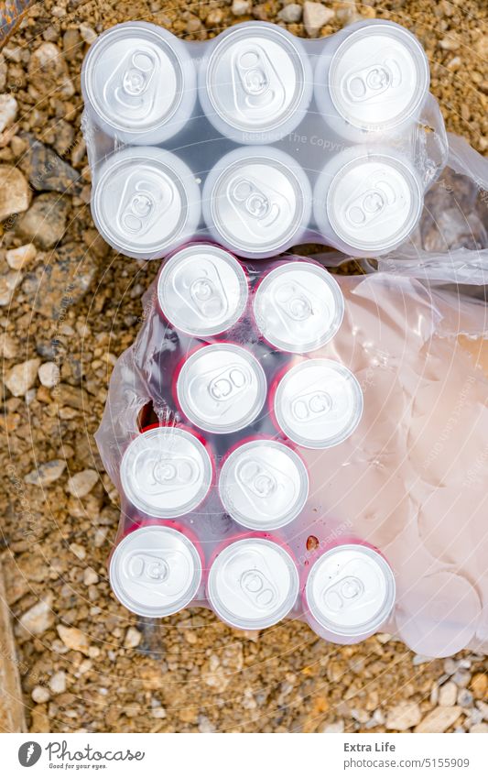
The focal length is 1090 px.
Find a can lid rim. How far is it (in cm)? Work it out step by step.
Location: (102, 50)
Edge pixels: (123, 25), (141, 134)
Size in pixels = √((141 - 123)² + (134 - 25)²) = 110 px
True size ≈ 6.0 cm
Depth = focal length · true size / size in pixels = 1090 · 6.0 / 110 = 59.5 cm
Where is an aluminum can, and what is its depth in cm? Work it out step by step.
Location: (139, 83)
Edge pixels: (118, 25), (159, 142)
Size in pixels = √((159 - 118)² + (142 - 25)²) = 124 px
True size ≈ 6.8 cm
Depth = focal length · true size / size in pixels = 1090 · 6.8 / 124 = 59.8 cm
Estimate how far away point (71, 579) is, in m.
0.672
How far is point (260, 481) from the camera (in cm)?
60.1
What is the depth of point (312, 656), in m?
0.672
